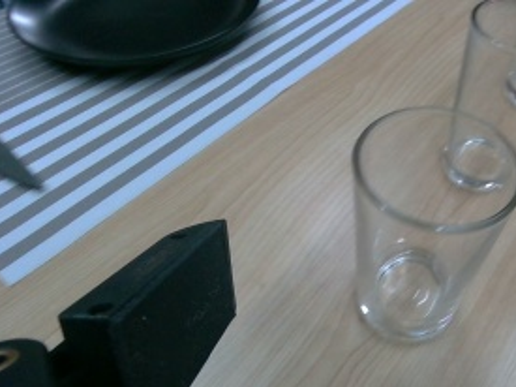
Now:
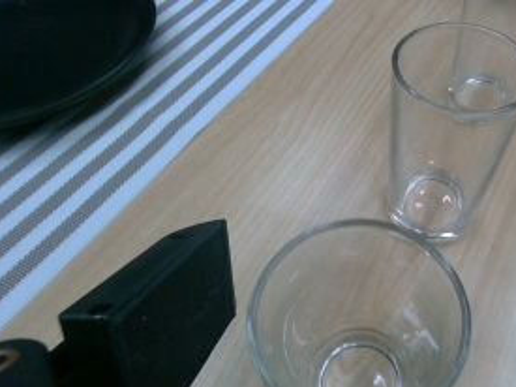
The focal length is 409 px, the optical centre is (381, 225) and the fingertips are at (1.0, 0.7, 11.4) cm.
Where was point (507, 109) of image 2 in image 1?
out of view
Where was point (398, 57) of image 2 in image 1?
[477, 13]
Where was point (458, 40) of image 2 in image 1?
out of view
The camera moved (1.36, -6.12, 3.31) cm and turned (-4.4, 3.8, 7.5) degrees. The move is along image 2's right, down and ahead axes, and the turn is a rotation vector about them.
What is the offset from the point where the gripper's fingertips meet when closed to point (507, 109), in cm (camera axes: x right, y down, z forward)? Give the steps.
In image 1: out of view, so can't triangulate
Depth ≈ 16.2 cm
Right of the camera = (x - centre x) × depth / focal length = (507 - 381) × 16.2 / 409 = 5.0 cm
Down from the camera = (y - centre y) × depth / focal length = (109 - 225) × 16.2 / 409 = -4.6 cm
Offset = (right, down, depth) - fingertips = (5.0, -4.6, 16.2) - (1.0, 0.7, 11.4) = (4.0, -5.3, 4.8) cm
Would the fingertips close on that exact spot? no
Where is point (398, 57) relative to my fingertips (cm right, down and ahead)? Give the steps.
In image 1: (477, 13)
Lens distortion: small
Corrected for the turn = (477, 13) rotated by (4.4, -3.8, -7.5) degrees = (421, -35)
Shift in y = -35 - 57 = -92 px
Pixels from centre = -35 - 225 = -260 px
Depth = (focal length × move down - pixels from centre × move ahead) / shift = (409 × (-6.12) - (-260) × 3.31) / (-92) = (-2503.08 - (-860.6)) / (-92) = -1642.48 / (-92) = 17.9 cm
Right of the camera = (x - centre x) × depth / focal length = (398 - 381) × 17.9 / 409 = 0.7 cm
Down from the camera = (y - centre y) × depth / focal length = (57 - 225) × 17.9 / 409 = -7.4 cm
Offset = (right, down, depth) - fingertips = (0.7, -7.4, 17.9) - (1.0, 0.7, 11.4) = (-0.3, -8.1, 6.5) cm
Would the fingertips close on that exact spot? no
